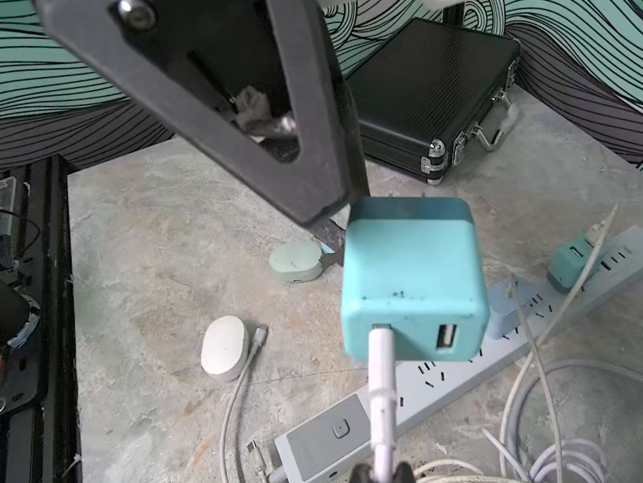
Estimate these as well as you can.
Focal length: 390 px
Q: Looking at the picture, what's the actual width of the teal charger? [millimeters]
A: 38 mm
Q: Depth estimate for the white power strip, please. [millimeters]
A: 323 mm
Q: what is distance between the white power strip at (324, 445) and the teal charger at (413, 284)
[millimeters]
A: 260 mm
Q: What is the depth value of the teal charger? [millimeters]
A: 107 mm
